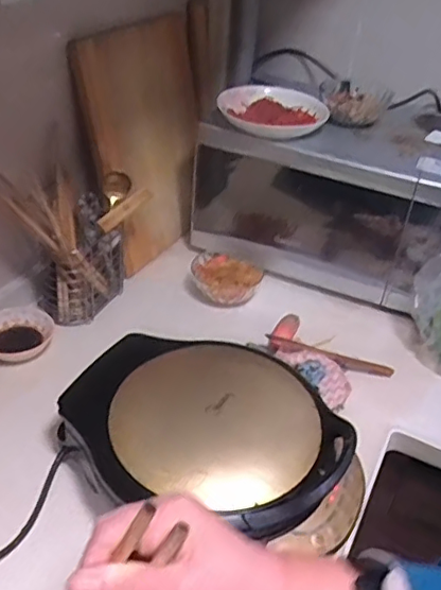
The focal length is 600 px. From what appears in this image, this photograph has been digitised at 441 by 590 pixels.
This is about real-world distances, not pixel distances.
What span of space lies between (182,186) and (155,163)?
0.108m

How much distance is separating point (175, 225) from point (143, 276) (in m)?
0.129

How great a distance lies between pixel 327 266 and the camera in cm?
105.7

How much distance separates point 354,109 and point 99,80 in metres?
0.414

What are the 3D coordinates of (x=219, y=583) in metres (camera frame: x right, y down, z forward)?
(0.000, 0.144, 0.299)

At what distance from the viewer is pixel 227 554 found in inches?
12.16

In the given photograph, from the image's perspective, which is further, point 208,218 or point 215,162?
point 215,162

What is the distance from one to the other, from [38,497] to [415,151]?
2.495 feet

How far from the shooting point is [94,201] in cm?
95.6

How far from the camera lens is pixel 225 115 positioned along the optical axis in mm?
937

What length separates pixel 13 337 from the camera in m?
0.885

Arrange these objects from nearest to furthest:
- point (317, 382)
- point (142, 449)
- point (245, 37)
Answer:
point (142, 449)
point (317, 382)
point (245, 37)

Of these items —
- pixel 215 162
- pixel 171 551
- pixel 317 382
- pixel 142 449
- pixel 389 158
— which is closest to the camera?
pixel 171 551

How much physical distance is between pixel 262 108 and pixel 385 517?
71.6cm

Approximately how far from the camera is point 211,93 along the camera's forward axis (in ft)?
3.776

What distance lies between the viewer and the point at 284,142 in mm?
957

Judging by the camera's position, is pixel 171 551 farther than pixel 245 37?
No

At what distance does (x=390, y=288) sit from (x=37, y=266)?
1.934ft

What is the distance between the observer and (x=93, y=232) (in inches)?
38.90

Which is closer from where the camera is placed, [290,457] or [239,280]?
[290,457]

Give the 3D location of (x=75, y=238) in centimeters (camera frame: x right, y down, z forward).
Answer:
(-22.9, -9.0, 95.1)

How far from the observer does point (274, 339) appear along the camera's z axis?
3.053ft

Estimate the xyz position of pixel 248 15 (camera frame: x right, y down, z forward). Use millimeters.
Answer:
(50, -499, 1060)
